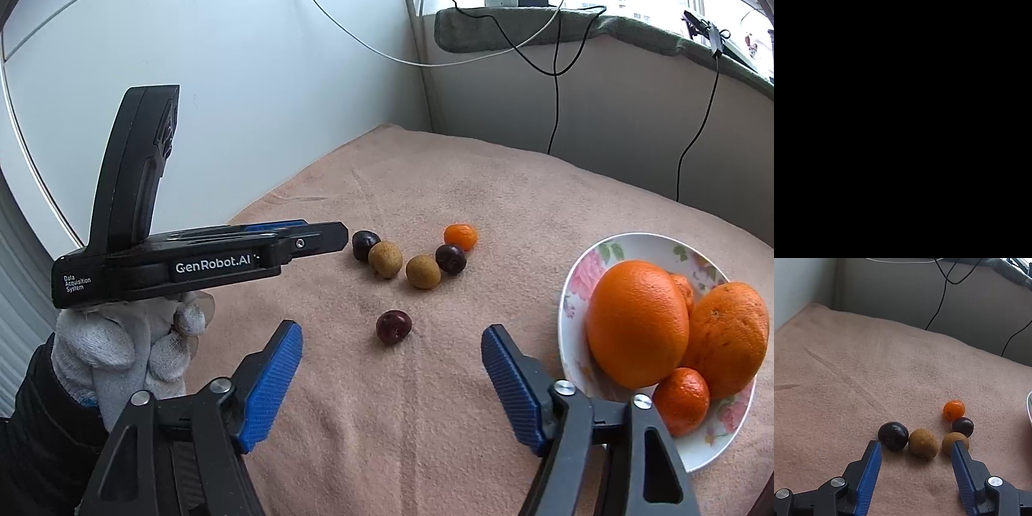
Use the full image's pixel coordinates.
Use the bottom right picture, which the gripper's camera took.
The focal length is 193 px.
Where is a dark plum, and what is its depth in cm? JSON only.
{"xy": [892, 436], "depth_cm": 16.7}
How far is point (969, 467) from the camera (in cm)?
8.8
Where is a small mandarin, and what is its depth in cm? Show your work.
Pixel: (954, 410)
Edge pixels: (942, 415), (964, 404)
Size in pixels = sqrt((964 - 942)^2 + (415 - 404)^2) = 25 px
Actual size ≈ 2.8 cm
Distance from the camera = focal length * actual size / size in pixels = 193 * 2.8 / 25 = 21.6 cm
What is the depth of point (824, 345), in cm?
24.2
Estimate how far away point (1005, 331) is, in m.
0.480
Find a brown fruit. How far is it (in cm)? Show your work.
Pixel: (923, 443)
Edge pixels: (909, 436), (938, 451)
Size in pixels = sqrt((938 - 909)^2 + (451 - 436)^2) = 33 px
Actual size ≈ 3.0 cm
Distance from the camera = focal length * actual size / size in pixels = 193 * 3.0 / 33 = 17.5 cm
